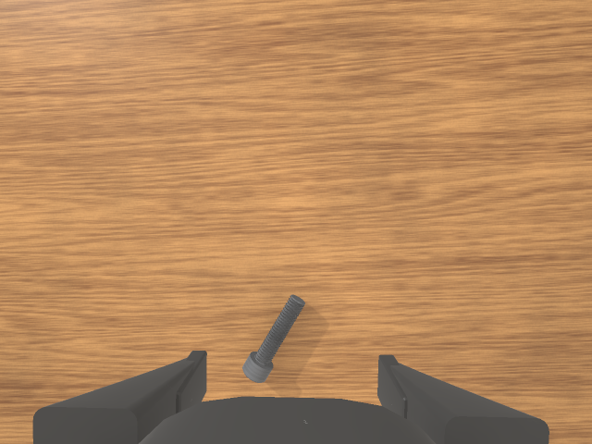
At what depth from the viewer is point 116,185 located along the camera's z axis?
16.3cm

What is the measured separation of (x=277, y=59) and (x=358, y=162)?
59mm

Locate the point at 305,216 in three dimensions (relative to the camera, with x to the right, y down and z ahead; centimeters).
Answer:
(0.4, -0.2, 16.1)

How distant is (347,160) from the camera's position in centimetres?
15.9

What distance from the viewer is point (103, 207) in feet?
0.54

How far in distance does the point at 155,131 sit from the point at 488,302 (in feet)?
0.57

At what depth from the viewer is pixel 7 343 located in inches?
6.70

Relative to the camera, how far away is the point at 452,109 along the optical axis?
0.511 ft

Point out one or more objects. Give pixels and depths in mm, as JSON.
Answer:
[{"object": "bolt", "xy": [263, 358], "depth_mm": 157}]

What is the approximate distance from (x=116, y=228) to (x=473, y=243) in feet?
0.55

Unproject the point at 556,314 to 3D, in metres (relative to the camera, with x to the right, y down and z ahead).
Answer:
(0.120, 0.043, 0.161)

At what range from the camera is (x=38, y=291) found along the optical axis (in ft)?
0.55

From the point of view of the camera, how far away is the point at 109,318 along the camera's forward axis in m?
0.17

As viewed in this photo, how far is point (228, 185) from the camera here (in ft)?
0.53

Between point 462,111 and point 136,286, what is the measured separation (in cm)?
17.0
